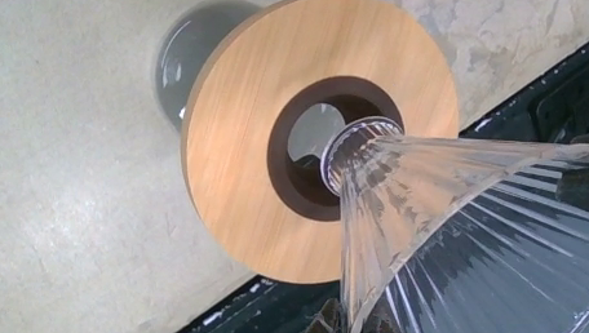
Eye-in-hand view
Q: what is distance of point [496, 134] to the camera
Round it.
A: About 44 centimetres
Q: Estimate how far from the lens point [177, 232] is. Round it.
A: About 37 centimetres
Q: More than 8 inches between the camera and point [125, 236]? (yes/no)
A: Yes
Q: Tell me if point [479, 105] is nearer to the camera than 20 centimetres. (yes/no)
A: No
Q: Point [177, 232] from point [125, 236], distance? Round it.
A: About 3 centimetres
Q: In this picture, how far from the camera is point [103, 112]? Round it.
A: About 33 centimetres
